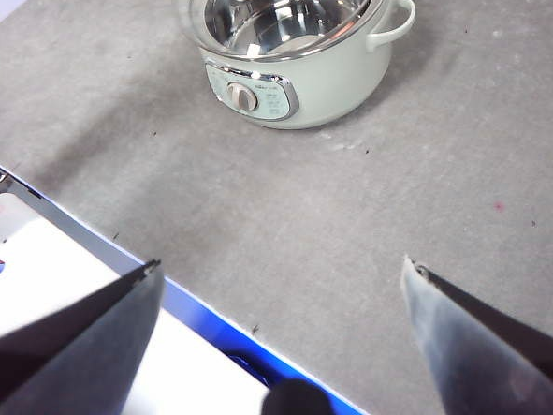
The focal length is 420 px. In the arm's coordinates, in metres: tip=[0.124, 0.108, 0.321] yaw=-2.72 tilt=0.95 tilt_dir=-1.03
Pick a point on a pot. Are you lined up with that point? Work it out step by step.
Pot: pixel (330, 88)
Where the gripper would land, going straight down: (339, 394)
Gap right in the picture ≈ 0.011 m, ignoring height (the point only appears left of the landing spot because of the viewpoint)
Gap up in the picture ≈ 0.302 m
Picture right, in the arm's axes = (cos(yaw), sin(yaw)) = (cos(-2.72), sin(-2.72)) = (-0.912, -0.409)
Picture up, in the arm's axes = (-sin(yaw), cos(yaw)) = (0.409, -0.912)
Move = gap right × picture right + gap up × picture up = 0.011 × (-0.912, -0.409) + 0.302 × (0.409, -0.912) = (0.113, -0.280) m
Goal = tip + move = (0.124, 0.108) + (0.113, -0.280) = (0.237, -0.172) m
Distance to move = √(0.113² + (-0.280)²) = 0.302 m
Lined up (within 0.02 m)? 0.302 ≥ 0.02, so no
